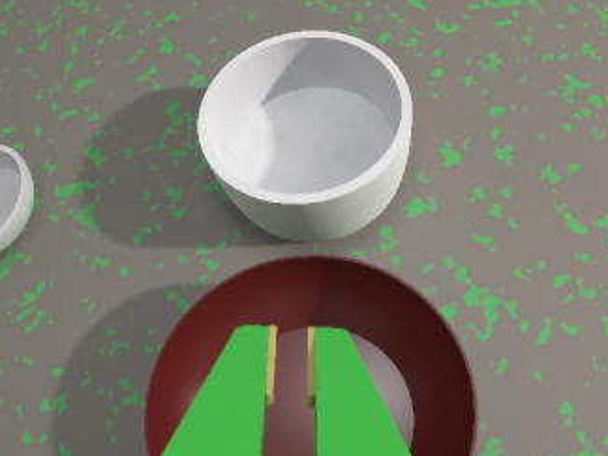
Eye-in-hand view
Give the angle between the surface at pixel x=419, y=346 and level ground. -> 48°
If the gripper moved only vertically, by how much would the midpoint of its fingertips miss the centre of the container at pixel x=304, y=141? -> 10.5 centimetres
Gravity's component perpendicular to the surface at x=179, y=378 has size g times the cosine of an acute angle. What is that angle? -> 56°
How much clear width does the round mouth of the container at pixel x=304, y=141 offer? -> 7.7 centimetres
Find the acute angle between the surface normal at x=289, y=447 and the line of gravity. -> 0°
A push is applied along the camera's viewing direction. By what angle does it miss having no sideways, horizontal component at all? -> 27°
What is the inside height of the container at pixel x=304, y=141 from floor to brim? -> 3.2 centimetres
